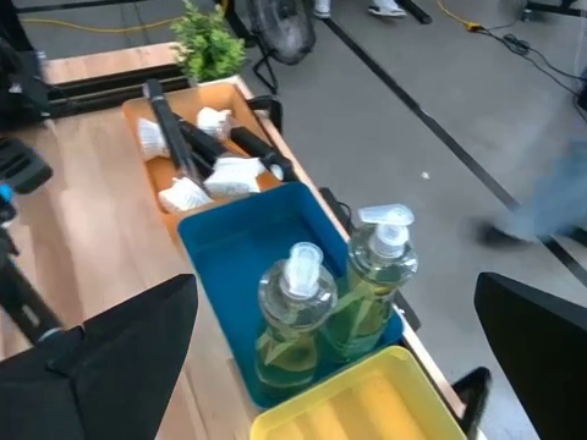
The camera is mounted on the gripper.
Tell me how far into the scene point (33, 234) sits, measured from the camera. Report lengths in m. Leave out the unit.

0.55

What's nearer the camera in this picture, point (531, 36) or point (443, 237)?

point (443, 237)

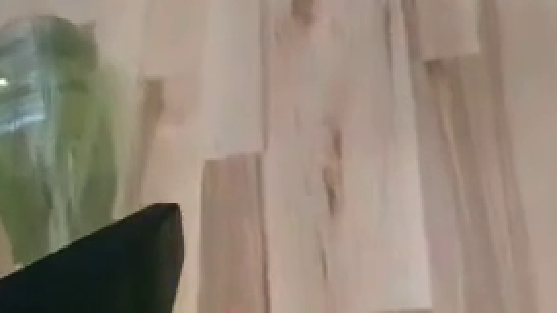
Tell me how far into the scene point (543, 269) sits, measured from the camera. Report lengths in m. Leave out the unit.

0.32

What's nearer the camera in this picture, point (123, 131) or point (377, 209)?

point (377, 209)

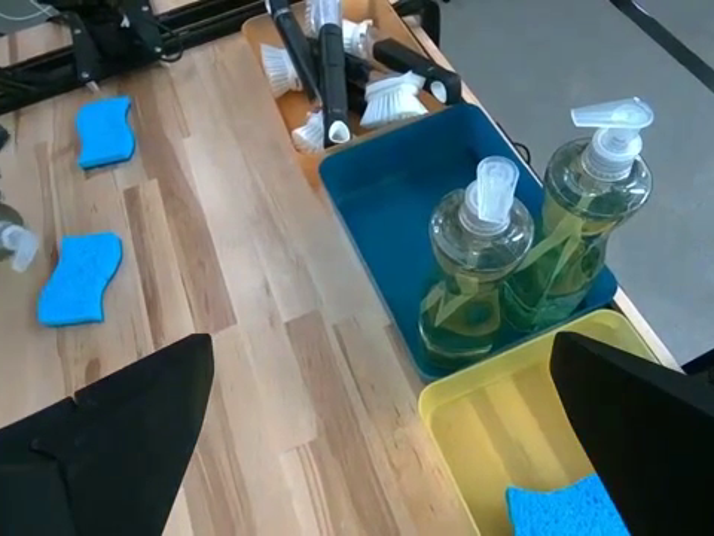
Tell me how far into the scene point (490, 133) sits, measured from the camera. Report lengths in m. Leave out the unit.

0.51

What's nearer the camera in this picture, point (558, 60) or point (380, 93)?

point (380, 93)

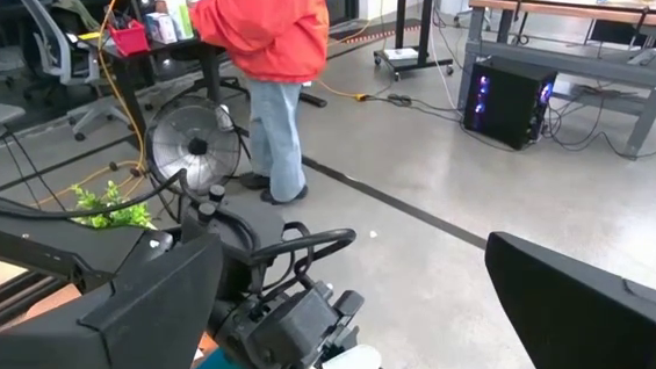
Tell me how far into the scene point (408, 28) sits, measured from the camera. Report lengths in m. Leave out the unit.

4.07

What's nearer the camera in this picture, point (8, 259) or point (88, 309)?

point (88, 309)

